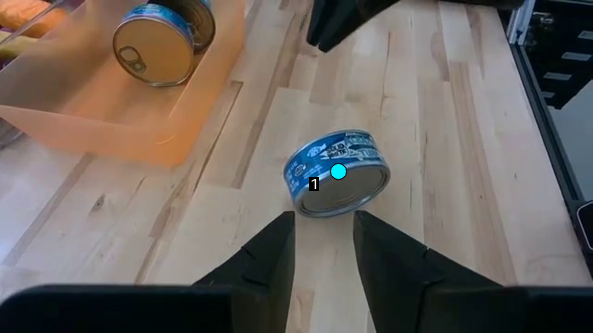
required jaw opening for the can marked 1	7.5cm
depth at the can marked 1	21.2cm
